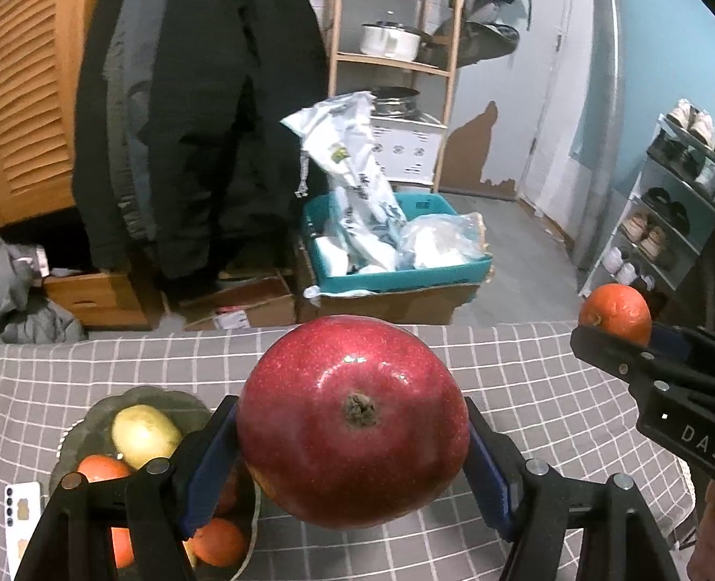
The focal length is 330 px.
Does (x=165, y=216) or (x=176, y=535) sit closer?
(x=176, y=535)

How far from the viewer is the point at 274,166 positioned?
1.818ft

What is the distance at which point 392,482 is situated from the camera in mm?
70

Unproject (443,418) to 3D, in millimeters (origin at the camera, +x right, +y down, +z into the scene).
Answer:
(23, 33, 80)

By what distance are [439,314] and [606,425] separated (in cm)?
41.3

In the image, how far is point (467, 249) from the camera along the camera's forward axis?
62.1 centimetres

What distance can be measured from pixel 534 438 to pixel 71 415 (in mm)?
602

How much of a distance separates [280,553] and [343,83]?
109.3cm

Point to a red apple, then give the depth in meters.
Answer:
[353, 422], 0.072 meters

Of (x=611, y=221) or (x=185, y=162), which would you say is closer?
(x=185, y=162)

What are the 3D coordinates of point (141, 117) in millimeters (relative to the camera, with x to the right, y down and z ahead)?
(-342, -288, 392)

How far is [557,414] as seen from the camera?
37.4 cm

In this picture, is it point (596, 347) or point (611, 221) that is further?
point (611, 221)

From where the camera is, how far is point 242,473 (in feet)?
0.80

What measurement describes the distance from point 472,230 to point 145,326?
0.86m

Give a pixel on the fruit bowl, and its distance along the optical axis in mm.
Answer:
(161, 401), 285 mm

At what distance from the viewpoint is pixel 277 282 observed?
0.80 metres

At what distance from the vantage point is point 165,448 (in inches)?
9.75

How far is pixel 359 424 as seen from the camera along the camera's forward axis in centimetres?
7.2
